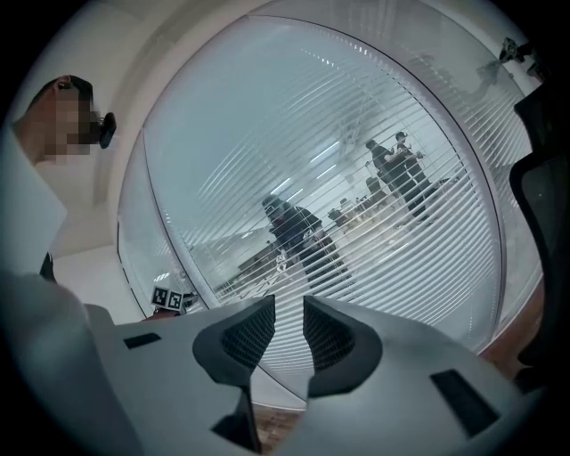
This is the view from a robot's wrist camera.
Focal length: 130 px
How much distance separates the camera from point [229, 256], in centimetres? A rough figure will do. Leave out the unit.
40
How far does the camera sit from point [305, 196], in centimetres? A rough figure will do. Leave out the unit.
31
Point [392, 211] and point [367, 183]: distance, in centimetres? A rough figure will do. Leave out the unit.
8
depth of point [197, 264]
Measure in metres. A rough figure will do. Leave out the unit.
0.45
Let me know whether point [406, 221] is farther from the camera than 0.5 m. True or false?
False.
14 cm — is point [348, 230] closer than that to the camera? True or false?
False.
